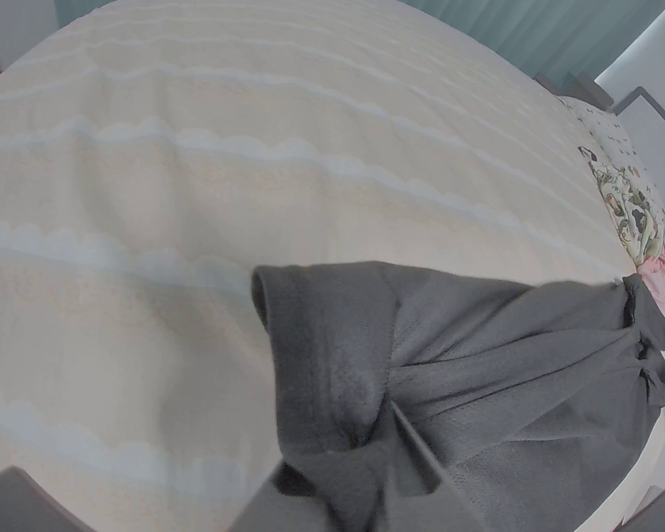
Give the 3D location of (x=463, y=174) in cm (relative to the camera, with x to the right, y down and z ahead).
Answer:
(10.2, -7.3, 17.3)

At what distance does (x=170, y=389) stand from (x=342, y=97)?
0.687ft

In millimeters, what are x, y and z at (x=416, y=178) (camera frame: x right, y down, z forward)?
(54, -58, 153)

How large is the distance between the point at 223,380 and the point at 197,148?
0.11 m

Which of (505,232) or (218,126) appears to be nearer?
(218,126)

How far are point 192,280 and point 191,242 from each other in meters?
0.02

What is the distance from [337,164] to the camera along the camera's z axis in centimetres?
13.8

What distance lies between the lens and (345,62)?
0.20m

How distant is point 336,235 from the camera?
117mm

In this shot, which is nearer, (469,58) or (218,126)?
(218,126)

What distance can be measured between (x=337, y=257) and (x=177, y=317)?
7.0cm

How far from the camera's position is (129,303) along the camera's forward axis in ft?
0.27

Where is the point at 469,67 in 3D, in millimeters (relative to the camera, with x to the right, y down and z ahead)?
(256, -389, 359)

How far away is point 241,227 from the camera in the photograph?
10.7cm

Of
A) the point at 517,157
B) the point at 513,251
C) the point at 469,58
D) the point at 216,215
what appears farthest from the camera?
the point at 469,58

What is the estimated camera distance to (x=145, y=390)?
0.07 meters

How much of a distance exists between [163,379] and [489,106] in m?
0.44

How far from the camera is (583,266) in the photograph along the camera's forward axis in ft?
0.62

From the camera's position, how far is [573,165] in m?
0.34

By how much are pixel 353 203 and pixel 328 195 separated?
0.54 inches

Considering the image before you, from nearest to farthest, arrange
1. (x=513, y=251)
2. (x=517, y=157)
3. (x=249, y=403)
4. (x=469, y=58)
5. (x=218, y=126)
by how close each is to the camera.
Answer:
1. (x=249, y=403)
2. (x=218, y=126)
3. (x=513, y=251)
4. (x=517, y=157)
5. (x=469, y=58)

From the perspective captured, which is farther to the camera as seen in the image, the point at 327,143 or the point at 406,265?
the point at 327,143

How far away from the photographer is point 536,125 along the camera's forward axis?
345 mm
